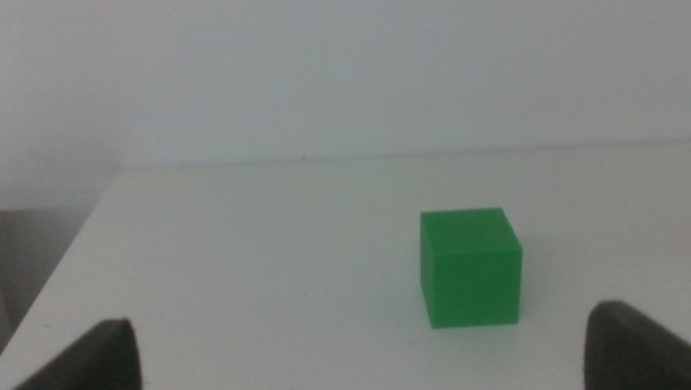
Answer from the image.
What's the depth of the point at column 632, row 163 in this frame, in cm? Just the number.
62.5
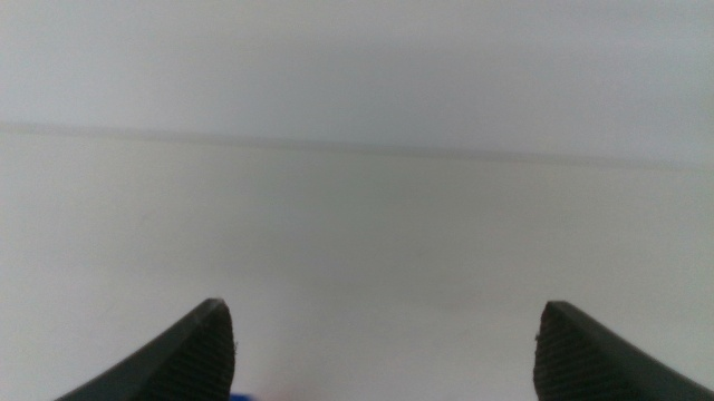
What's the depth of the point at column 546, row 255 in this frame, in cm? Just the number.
57.0
